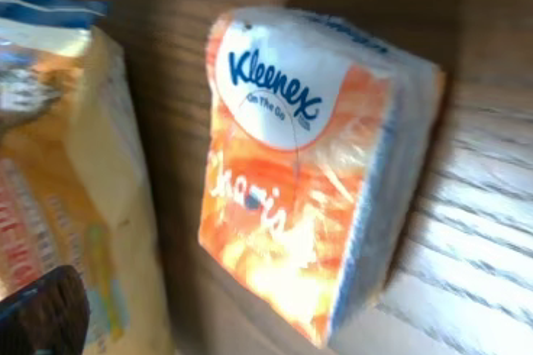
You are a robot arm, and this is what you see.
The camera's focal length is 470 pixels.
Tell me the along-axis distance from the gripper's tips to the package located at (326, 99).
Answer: approximately 2.5cm
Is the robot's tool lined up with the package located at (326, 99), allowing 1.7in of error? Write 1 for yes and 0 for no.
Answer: 1
